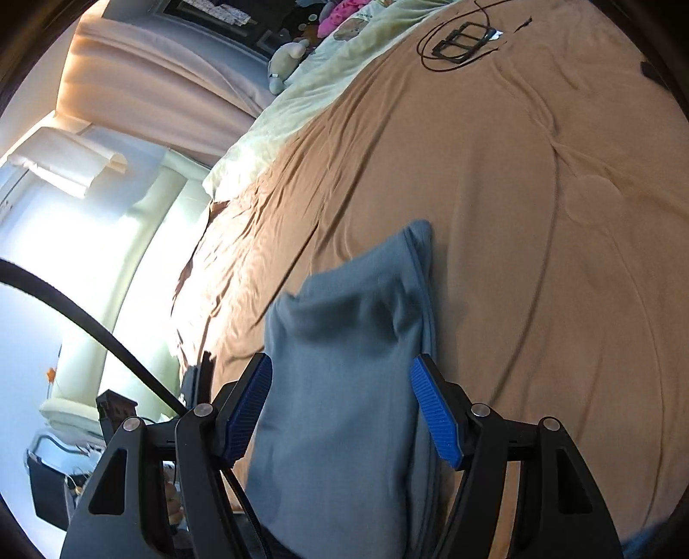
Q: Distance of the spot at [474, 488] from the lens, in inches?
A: Approximately 1.8 in.
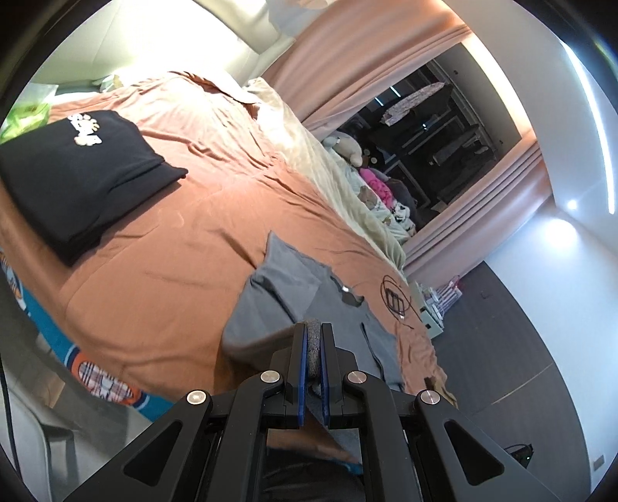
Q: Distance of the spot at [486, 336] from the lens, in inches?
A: Approximately 62.3 in.
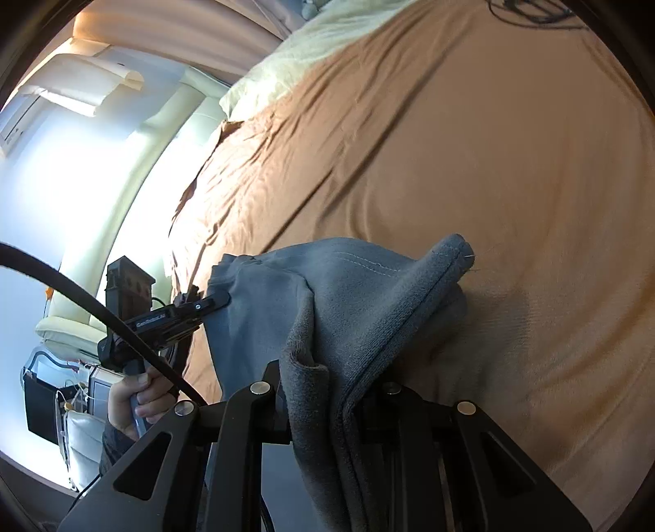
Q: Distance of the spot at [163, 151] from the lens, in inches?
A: Approximately 42.1 in.
